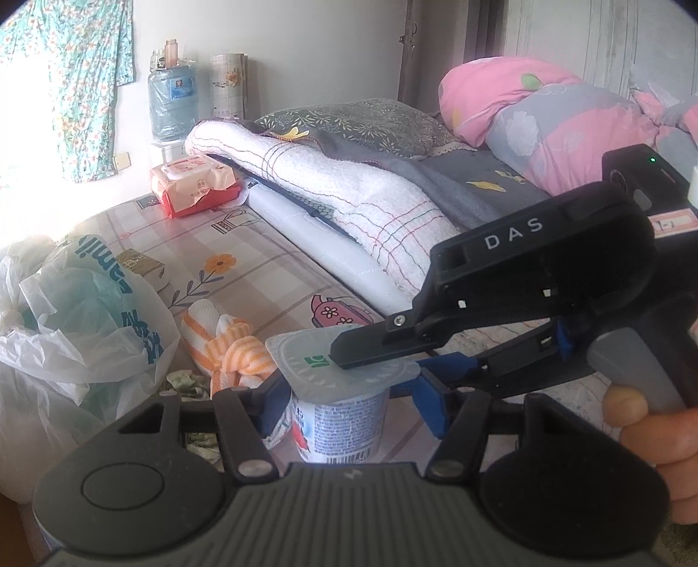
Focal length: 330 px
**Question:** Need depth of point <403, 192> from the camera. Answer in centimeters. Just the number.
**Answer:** 31.2

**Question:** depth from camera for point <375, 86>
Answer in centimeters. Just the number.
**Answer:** 198.7

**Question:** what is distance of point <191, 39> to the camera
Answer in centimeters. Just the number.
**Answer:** 114.7

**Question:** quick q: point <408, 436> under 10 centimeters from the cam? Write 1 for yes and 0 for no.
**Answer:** 0

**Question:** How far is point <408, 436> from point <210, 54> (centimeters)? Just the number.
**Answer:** 192.4

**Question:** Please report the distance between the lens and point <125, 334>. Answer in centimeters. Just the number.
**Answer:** 16.4

